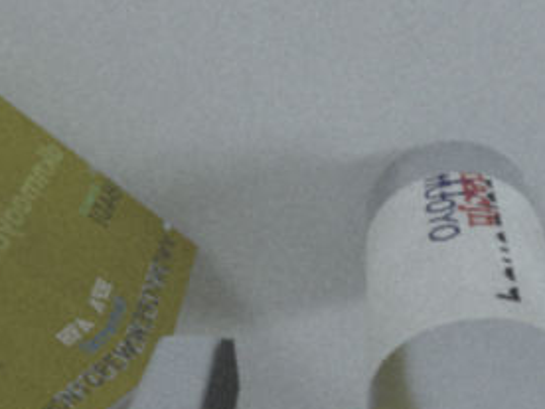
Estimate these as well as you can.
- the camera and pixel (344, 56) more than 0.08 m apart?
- yes
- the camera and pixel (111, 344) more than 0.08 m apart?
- yes
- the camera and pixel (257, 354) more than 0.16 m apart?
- yes
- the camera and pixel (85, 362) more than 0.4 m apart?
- no
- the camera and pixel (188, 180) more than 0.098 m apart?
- yes
